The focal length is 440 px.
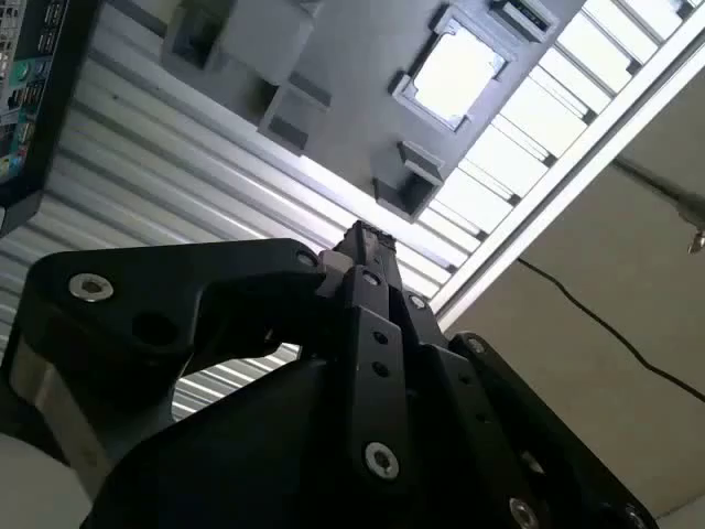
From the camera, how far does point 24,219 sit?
0.320m

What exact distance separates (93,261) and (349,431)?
55mm

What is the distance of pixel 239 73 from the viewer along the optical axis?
29.7cm

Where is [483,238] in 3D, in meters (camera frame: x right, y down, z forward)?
(0.113, -0.022, 0.375)

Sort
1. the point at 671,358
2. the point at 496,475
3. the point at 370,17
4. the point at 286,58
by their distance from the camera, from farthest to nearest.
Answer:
the point at 671,358 > the point at 370,17 > the point at 286,58 > the point at 496,475

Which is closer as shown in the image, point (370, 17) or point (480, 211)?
point (370, 17)

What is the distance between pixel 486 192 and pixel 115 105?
0.288 meters

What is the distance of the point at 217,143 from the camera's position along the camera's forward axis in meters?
0.328

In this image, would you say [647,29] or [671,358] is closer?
[647,29]

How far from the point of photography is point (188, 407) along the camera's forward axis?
18.97 inches

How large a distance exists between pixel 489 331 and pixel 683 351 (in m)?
0.703

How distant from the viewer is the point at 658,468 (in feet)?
6.471

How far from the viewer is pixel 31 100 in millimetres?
279

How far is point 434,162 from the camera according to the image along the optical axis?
32.8cm

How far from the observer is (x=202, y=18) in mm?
269

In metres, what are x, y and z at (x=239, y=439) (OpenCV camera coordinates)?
(-0.017, 0.026, 0.064)

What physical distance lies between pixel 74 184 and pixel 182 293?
328mm

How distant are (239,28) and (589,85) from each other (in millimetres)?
263

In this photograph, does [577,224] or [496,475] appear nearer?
[496,475]

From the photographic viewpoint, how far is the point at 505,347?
153.7 cm

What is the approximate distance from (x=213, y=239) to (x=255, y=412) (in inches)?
12.68

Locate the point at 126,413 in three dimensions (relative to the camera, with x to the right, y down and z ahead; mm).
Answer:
(-36, 24, 69)

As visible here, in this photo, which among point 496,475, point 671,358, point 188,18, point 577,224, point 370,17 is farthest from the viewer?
point 671,358
